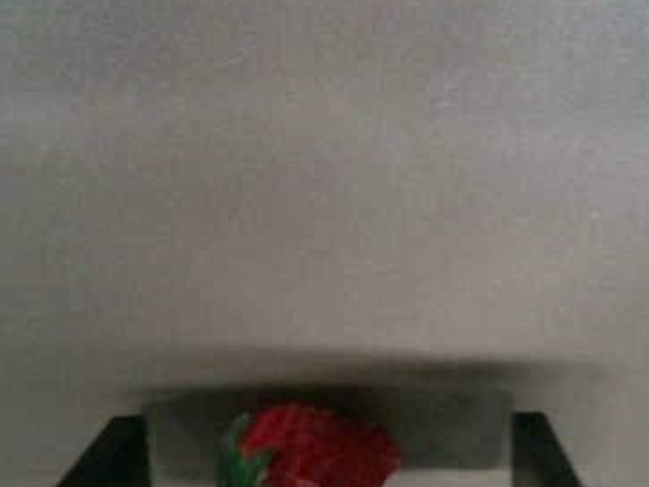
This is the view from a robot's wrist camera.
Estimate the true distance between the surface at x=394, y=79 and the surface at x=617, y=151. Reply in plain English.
Measured in 3D, the distance from the surface at x=394, y=79 to the surface at x=617, y=151 is 0.045 m.
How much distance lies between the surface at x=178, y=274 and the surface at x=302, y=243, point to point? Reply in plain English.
The surface at x=178, y=274 and the surface at x=302, y=243 are 0.026 m apart.
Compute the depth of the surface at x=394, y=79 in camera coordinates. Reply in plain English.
The surface at x=394, y=79 is at a depth of 0.125 m.
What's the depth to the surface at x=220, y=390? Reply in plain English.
The depth at the surface at x=220, y=390 is 0.157 m.
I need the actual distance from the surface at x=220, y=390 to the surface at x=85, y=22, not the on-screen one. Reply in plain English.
distance from the surface at x=220, y=390 to the surface at x=85, y=22 is roughly 0.081 m
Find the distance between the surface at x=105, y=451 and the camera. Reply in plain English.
The picture puts the surface at x=105, y=451 at a depth of 0.142 m.
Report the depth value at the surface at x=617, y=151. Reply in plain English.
In this image, the depth of the surface at x=617, y=151 is roughly 0.129 m.
